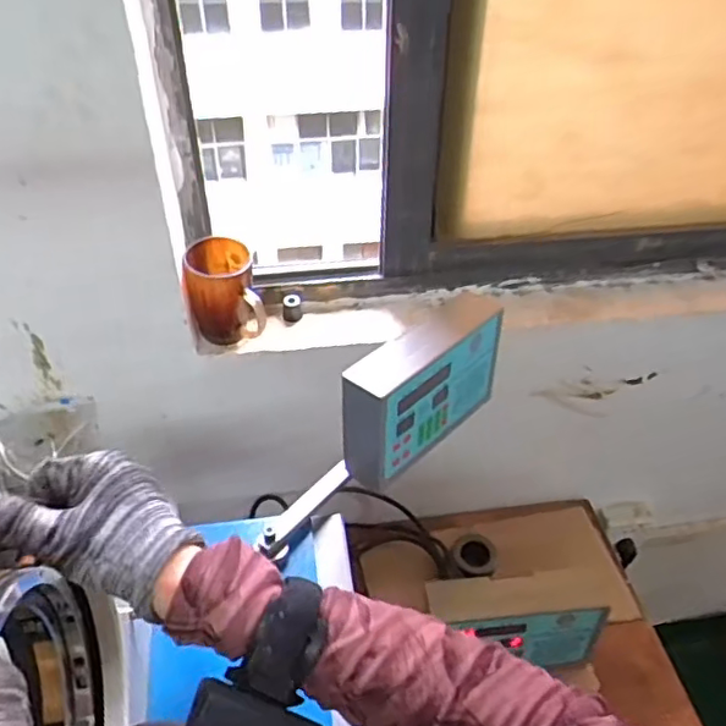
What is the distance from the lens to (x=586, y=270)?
95.4 cm

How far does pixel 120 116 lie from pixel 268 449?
19.55 inches

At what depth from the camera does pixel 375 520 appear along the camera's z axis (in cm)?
108.1

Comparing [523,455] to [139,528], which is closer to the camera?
[139,528]

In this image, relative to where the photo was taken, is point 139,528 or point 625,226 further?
point 625,226

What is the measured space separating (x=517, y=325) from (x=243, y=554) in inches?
26.36

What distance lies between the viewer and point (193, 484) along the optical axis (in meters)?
1.002

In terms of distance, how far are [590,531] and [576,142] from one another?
570mm

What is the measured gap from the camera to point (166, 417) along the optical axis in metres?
0.916

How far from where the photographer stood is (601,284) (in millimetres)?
956

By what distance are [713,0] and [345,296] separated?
54.2 centimetres

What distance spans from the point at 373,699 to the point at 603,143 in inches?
28.82

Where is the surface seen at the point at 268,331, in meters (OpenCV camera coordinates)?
(-0.121, -0.040, 0.878)

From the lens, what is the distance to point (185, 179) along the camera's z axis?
0.782 m

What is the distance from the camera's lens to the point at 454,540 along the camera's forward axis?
109.7 cm

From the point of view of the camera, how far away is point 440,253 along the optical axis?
907 mm

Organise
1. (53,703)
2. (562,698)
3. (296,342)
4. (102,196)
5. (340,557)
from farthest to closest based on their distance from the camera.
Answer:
1. (296,342)
2. (340,557)
3. (102,196)
4. (53,703)
5. (562,698)

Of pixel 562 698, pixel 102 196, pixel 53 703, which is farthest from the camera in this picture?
pixel 102 196

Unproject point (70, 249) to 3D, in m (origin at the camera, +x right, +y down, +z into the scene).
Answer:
(-0.315, -0.121, 0.738)

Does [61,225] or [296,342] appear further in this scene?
[296,342]

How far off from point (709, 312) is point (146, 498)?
97.9 centimetres

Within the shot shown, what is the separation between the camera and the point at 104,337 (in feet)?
2.687

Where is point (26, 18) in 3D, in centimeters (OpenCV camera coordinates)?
(-28.6, -29.2, 58.2)
